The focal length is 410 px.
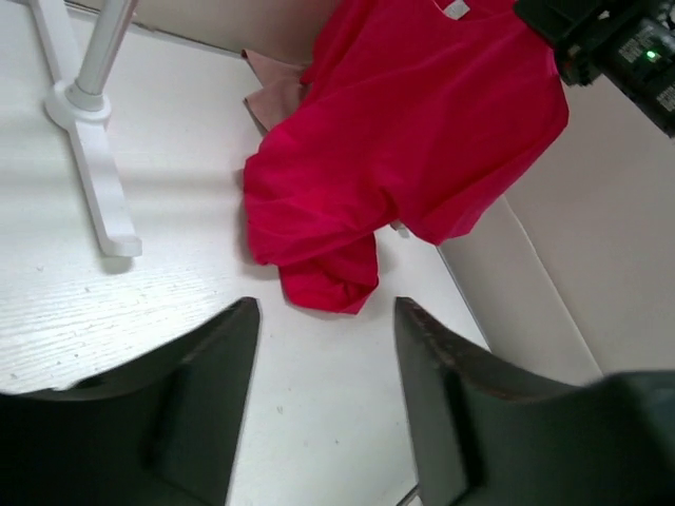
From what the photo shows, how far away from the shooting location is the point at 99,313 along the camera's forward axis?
0.374m

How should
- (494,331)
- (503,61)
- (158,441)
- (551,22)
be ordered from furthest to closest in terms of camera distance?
(494,331) → (503,61) → (551,22) → (158,441)

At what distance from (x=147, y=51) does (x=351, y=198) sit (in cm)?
35.0

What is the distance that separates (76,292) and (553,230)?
71.7cm

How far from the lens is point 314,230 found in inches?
19.99

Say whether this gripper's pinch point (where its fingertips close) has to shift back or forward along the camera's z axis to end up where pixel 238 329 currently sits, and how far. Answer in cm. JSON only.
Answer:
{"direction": "back", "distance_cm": 2.8}

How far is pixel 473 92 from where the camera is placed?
0.471 metres

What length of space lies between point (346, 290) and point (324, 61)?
0.350m

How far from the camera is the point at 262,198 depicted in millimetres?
534

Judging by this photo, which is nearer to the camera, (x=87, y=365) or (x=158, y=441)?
(x=158, y=441)

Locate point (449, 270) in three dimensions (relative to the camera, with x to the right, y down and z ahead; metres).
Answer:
(0.220, 0.023, 0.831)

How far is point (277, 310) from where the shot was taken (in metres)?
0.504

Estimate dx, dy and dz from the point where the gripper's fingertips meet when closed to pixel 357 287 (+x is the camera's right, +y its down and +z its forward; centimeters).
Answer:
(2.9, 2.4, 43.8)

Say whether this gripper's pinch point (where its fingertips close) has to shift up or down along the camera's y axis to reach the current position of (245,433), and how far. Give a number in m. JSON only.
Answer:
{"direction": "down", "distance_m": 0.158}

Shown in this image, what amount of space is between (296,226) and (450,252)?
454 millimetres

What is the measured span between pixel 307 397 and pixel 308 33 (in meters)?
0.639

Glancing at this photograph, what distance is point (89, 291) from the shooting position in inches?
14.83

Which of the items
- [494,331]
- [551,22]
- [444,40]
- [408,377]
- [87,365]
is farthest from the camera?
[494,331]

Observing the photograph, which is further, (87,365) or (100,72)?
(100,72)

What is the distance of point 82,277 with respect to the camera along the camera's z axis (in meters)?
0.379

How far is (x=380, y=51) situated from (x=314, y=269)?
307 millimetres

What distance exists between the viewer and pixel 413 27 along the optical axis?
1.725 feet

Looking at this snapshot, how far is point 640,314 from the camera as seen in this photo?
65.8cm

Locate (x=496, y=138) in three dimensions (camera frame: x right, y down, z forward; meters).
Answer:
(0.175, -0.136, 0.462)

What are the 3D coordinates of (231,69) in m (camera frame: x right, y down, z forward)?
(-0.176, -0.307, 0.662)

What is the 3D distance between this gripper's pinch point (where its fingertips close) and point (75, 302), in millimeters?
317

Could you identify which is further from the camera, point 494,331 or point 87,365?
point 494,331
